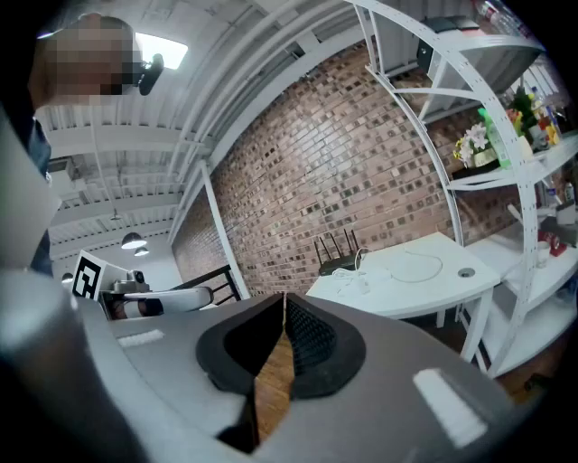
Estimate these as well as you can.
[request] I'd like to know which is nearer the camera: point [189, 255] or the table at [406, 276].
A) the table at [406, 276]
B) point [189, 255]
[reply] A
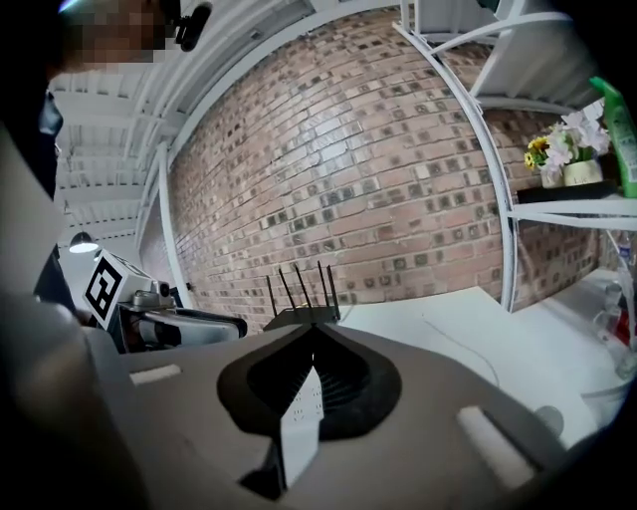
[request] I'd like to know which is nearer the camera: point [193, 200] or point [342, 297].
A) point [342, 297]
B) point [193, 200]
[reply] A
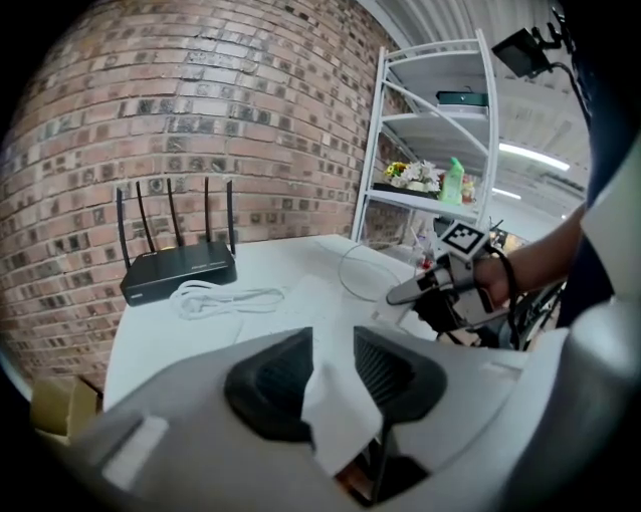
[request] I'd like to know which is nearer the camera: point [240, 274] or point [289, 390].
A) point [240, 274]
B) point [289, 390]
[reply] B
